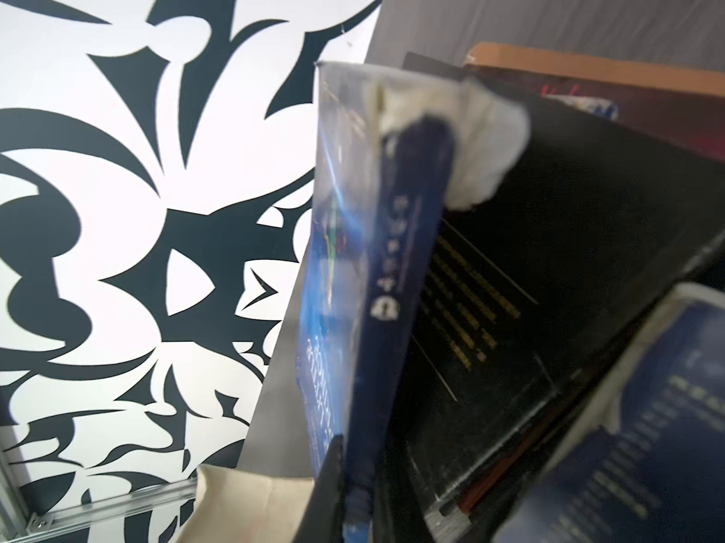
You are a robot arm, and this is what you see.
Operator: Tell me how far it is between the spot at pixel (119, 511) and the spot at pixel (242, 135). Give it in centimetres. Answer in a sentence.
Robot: The direct distance between the spot at pixel (119, 511) and the spot at pixel (242, 135) works out to 84.1 cm.
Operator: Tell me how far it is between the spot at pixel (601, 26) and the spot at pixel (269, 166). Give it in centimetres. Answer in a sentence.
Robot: The direct distance between the spot at pixel (601, 26) and the spot at pixel (269, 166) works out to 33.8 cm.
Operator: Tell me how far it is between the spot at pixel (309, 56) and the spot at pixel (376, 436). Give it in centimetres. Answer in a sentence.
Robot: The direct distance between the spot at pixel (309, 56) and the spot at pixel (376, 436) works out to 37.1 cm.
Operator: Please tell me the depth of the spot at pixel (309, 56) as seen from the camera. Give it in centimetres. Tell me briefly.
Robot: The spot at pixel (309, 56) sits 33.3 cm from the camera.
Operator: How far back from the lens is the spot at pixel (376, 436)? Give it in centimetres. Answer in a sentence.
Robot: From the viewpoint of this photo, the spot at pixel (376, 436) is 7.0 cm away.
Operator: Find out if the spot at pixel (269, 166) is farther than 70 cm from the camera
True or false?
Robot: False
